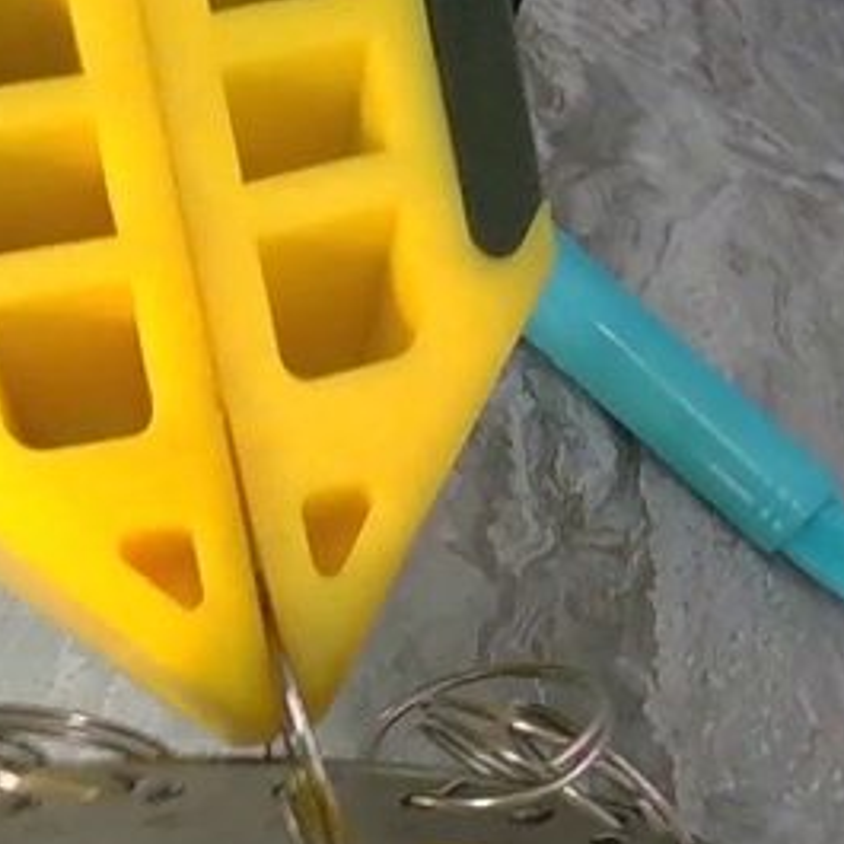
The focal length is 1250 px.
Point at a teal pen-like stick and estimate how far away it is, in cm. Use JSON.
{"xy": [676, 402], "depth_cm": 39.2}
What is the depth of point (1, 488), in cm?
8.1
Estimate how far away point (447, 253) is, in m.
0.086
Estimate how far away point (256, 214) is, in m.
0.083
